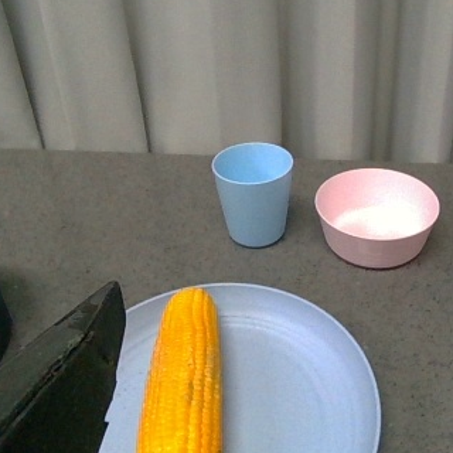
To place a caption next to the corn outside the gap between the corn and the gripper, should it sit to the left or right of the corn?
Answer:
left
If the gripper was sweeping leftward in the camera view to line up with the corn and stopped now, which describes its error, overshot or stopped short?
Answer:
stopped short
